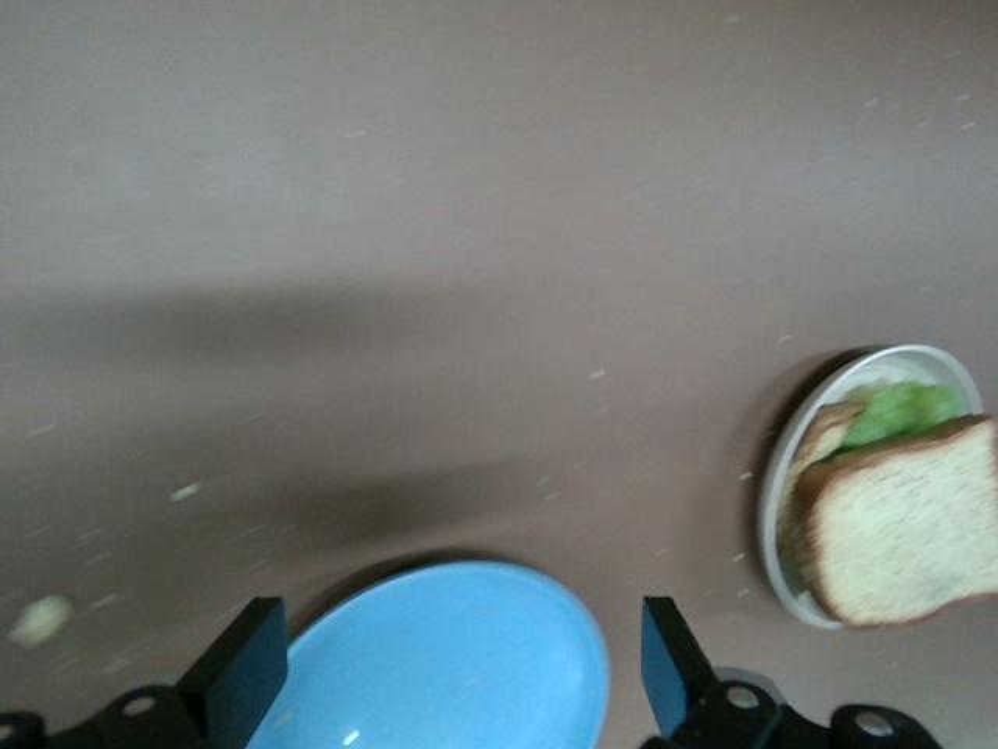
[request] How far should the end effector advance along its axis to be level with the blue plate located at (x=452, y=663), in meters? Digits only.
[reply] 0.154
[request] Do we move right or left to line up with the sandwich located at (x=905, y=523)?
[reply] right
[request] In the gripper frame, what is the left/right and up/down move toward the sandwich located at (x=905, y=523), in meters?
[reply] 0.252 to the right; 0.041 down
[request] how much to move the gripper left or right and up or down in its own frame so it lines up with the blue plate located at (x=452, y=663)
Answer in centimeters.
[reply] 1.8 to the left; 10.5 down
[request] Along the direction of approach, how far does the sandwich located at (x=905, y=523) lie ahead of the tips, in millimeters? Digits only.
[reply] 195
